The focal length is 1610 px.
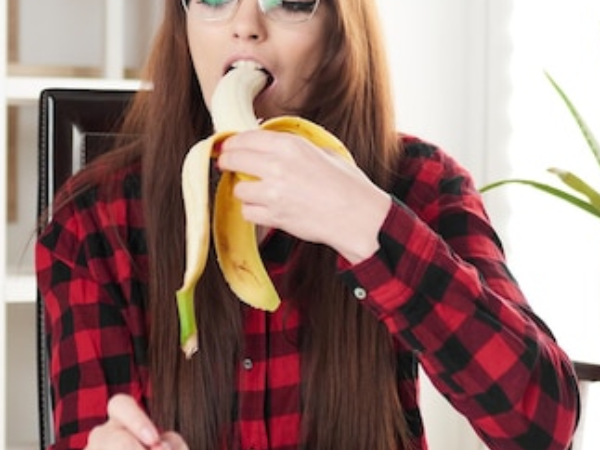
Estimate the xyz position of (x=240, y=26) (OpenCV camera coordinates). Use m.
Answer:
(-0.06, -0.21, 1.71)

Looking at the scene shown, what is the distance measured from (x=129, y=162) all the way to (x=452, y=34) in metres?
1.68

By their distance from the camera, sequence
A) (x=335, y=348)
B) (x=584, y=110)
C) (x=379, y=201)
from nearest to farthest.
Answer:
(x=379, y=201) → (x=335, y=348) → (x=584, y=110)

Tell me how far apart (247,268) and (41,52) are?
6.54 feet

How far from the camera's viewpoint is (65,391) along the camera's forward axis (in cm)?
169

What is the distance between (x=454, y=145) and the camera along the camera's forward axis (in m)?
3.44

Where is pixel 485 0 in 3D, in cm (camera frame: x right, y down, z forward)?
(39, -48, 343)

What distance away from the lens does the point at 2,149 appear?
2.86 m

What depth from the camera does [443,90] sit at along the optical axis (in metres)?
3.42

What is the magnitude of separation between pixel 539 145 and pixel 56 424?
1783 millimetres

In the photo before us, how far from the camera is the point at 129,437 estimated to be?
1331mm

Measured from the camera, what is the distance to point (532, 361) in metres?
1.60

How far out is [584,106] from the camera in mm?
3181

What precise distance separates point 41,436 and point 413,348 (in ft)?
1.64

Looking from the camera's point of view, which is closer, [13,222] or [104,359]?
[104,359]

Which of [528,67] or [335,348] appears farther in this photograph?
[528,67]

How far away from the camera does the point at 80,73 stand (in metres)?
3.30

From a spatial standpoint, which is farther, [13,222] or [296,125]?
[13,222]

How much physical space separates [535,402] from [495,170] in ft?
5.99

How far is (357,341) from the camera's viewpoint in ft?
5.73

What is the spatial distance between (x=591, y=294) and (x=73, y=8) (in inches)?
50.7

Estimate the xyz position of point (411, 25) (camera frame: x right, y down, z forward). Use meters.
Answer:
(0.23, -0.42, 3.37)

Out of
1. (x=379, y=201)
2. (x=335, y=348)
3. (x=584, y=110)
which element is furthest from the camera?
(x=584, y=110)
